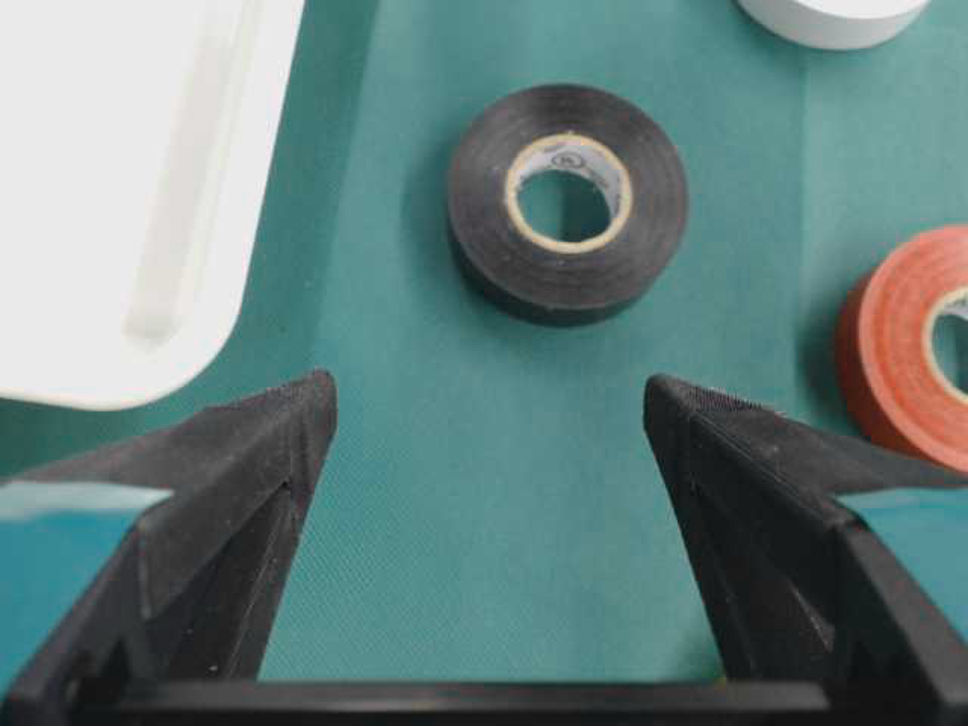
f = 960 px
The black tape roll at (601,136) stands 1.8 centimetres high.
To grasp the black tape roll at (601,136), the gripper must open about 6.8 centimetres.
